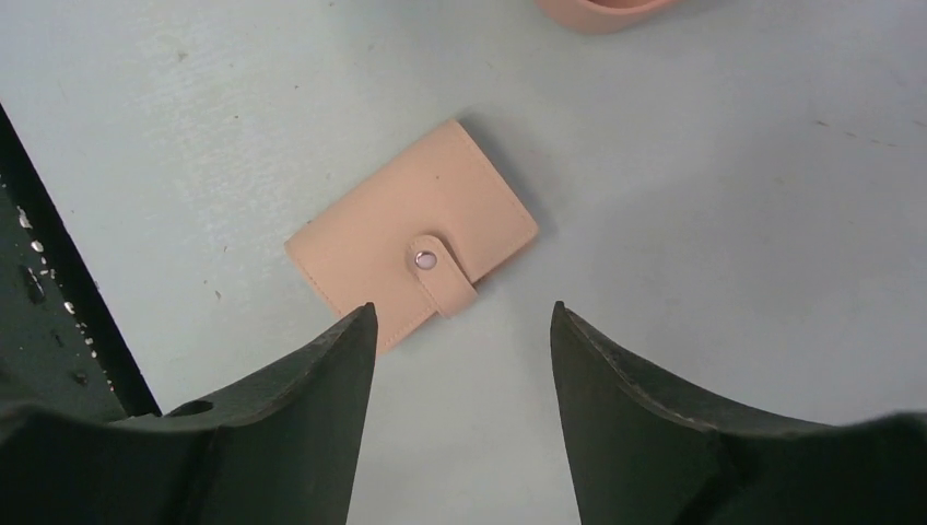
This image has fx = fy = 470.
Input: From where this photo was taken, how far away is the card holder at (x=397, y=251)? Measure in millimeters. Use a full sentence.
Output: Measured from the camera, the card holder at (x=397, y=251) is 227 millimeters away.
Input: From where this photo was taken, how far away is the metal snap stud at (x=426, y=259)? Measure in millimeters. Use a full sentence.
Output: Measured from the camera, the metal snap stud at (x=426, y=259) is 226 millimeters away.
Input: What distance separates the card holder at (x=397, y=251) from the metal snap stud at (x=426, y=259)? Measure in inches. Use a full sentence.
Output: Measured point to point, the card holder at (x=397, y=251) and the metal snap stud at (x=426, y=259) are 0.6 inches apart.
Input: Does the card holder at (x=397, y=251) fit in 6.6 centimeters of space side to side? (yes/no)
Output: No.
